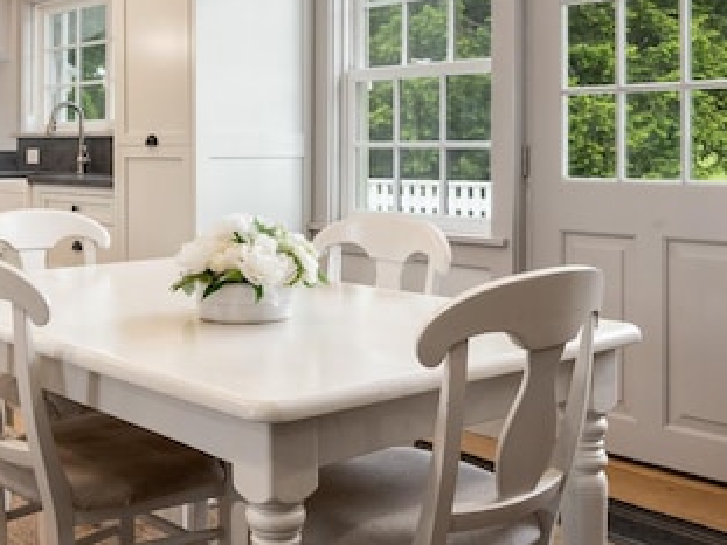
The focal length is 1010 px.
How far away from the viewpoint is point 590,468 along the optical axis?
1.98 meters

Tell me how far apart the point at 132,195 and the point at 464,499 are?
2922 millimetres

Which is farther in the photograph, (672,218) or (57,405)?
(672,218)

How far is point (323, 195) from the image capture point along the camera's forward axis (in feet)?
14.5

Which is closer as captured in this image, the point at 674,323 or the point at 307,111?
the point at 674,323

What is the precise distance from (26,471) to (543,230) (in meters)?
2.36

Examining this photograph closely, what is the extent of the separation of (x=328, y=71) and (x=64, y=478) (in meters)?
2.91

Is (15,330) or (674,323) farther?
(674,323)

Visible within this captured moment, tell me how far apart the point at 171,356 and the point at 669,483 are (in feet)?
7.45

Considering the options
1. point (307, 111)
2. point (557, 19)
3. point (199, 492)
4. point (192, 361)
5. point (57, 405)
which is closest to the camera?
point (192, 361)

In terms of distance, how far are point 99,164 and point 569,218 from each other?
3178 mm

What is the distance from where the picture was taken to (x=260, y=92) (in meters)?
4.22

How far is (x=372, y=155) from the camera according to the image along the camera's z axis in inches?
172

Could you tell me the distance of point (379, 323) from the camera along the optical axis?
199 centimetres

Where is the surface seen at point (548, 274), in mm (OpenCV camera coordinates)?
(260, 1, 1504)

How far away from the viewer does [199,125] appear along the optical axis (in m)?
4.01

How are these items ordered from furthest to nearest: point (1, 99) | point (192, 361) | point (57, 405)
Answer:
point (1, 99) → point (57, 405) → point (192, 361)

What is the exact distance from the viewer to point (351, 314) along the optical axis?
2096mm

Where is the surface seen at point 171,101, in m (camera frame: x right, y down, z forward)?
(-0.80, -0.71, 4.10)

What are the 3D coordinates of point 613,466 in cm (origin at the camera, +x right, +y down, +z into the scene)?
(82, 64, 361)

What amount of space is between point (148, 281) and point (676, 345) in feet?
6.02

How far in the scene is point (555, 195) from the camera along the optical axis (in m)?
3.72

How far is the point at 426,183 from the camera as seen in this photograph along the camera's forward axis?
4142mm
